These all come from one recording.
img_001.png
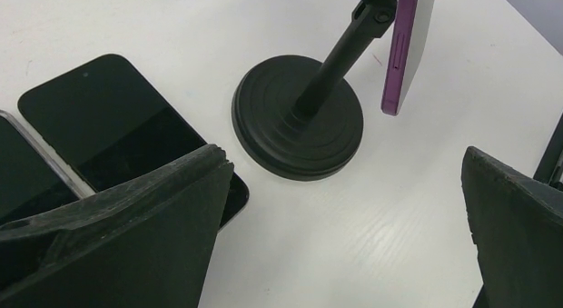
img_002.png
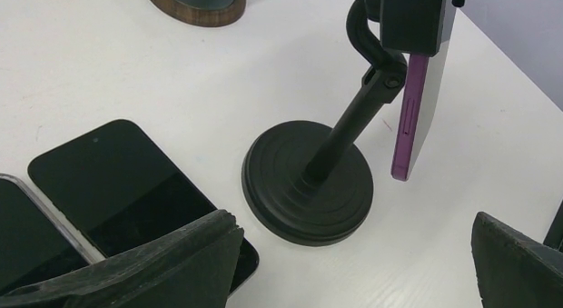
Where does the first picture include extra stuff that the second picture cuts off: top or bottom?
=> bottom
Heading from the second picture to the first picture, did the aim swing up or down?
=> down
